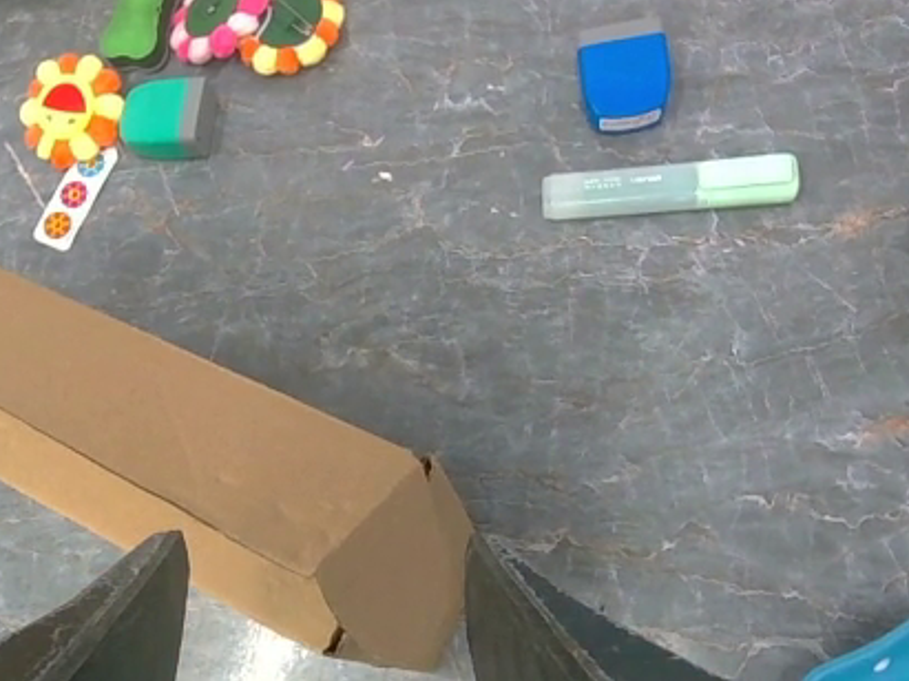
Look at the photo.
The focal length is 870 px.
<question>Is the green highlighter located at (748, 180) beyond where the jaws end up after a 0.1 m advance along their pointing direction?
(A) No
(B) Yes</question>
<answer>B</answer>
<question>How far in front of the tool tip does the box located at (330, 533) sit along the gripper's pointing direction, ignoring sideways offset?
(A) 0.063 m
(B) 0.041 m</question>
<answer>B</answer>
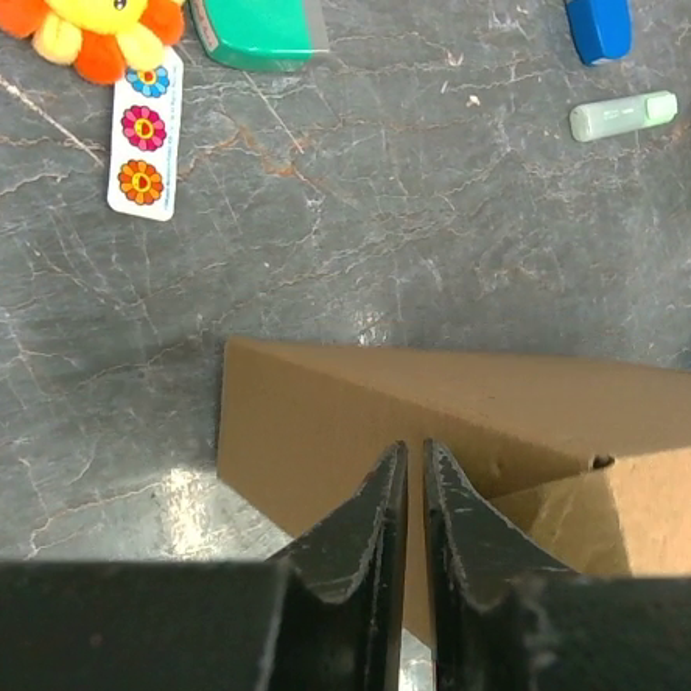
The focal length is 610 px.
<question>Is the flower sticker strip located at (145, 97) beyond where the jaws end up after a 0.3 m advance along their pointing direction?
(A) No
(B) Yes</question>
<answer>A</answer>
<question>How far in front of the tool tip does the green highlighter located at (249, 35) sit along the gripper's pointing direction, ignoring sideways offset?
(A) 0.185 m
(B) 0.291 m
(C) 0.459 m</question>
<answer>A</answer>
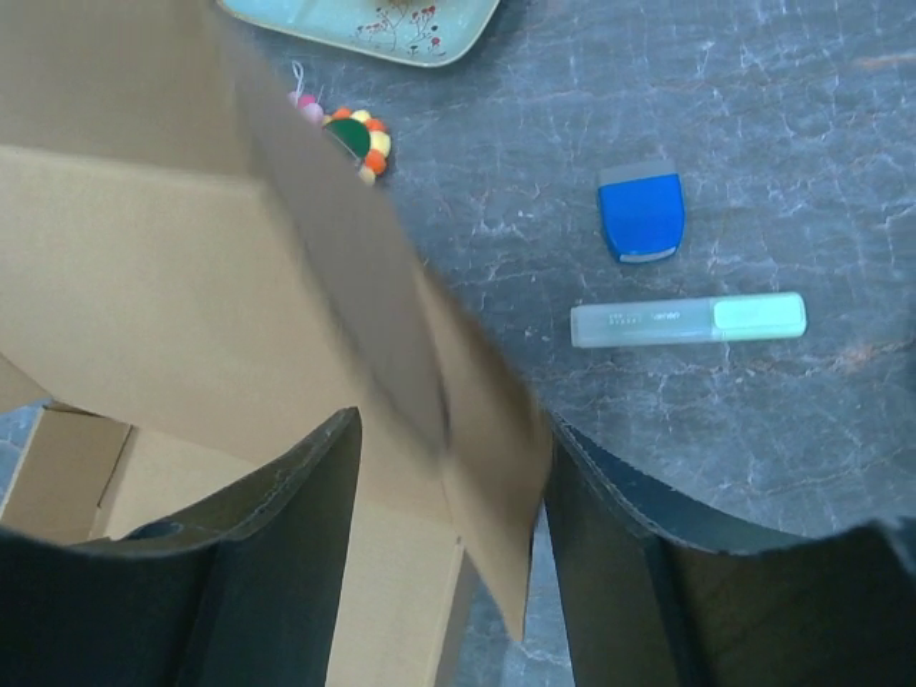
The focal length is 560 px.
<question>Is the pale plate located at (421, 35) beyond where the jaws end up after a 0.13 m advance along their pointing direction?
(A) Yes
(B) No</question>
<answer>A</answer>
